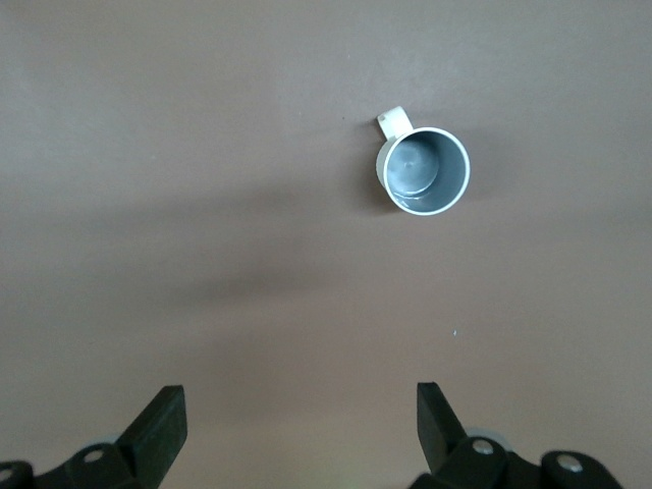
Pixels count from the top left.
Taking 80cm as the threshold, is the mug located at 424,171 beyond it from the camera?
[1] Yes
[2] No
[2] No
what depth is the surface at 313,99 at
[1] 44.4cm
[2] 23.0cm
[1] 44.4cm
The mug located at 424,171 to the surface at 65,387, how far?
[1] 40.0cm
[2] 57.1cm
[2] 57.1cm
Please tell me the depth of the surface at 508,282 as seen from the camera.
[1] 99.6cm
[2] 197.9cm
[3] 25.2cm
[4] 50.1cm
[4] 50.1cm
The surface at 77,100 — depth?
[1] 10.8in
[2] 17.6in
[2] 17.6in
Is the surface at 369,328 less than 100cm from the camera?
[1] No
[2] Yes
[2] Yes
